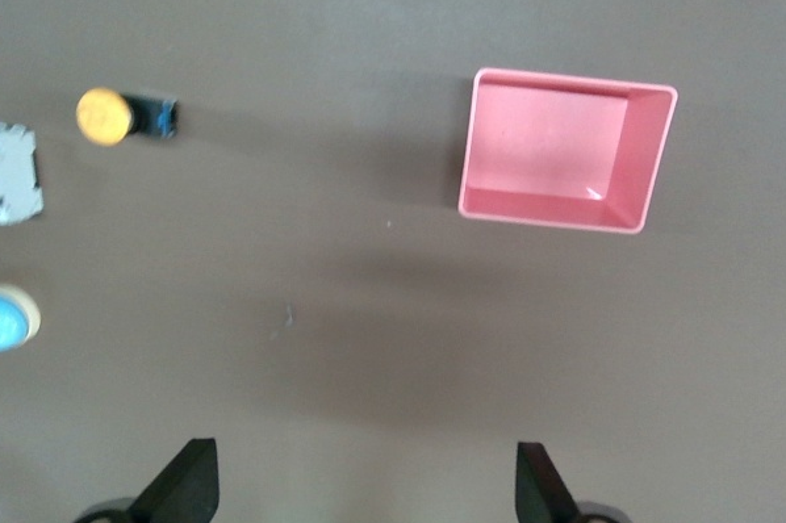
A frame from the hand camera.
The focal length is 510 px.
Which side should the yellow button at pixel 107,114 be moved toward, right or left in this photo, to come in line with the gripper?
right
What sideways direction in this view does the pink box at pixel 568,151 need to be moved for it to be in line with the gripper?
left
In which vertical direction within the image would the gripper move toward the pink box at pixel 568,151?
up
